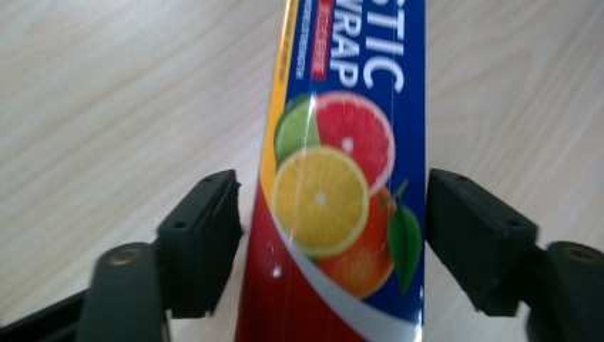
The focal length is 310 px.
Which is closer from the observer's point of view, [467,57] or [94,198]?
[94,198]

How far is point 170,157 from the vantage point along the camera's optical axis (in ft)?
0.458

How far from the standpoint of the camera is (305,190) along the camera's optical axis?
80 millimetres

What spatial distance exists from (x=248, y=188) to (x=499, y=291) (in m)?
0.100

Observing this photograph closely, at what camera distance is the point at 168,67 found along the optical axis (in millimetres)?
150

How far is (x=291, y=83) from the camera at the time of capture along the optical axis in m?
0.086

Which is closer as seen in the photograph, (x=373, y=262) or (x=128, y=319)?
(x=128, y=319)

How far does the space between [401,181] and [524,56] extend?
15.4 centimetres

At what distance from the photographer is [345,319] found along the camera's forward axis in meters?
0.073

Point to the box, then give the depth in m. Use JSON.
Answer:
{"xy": [342, 107], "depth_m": 0.101}

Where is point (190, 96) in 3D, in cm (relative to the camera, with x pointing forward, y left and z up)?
(14.8, 5.3, 3.6)

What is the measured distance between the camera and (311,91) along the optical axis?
0.283ft

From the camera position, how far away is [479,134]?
0.160 metres

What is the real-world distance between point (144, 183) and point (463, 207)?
12.5 cm

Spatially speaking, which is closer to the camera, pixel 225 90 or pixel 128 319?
pixel 128 319

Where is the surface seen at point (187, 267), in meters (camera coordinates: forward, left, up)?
(0.066, 0.024, -0.021)

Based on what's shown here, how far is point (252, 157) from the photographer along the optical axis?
0.144 meters

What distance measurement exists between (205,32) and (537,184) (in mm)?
187
